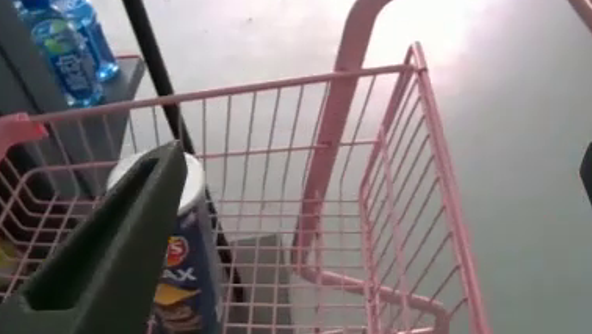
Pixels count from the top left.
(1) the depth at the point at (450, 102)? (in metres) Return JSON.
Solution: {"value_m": 1.643}
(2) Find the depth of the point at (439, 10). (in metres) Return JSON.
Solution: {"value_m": 2.005}
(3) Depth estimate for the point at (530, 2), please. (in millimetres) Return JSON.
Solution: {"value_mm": 1987}
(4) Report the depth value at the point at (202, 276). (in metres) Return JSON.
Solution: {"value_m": 0.430}
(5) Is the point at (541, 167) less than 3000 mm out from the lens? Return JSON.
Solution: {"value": true}
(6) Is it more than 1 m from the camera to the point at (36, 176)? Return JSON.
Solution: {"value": false}
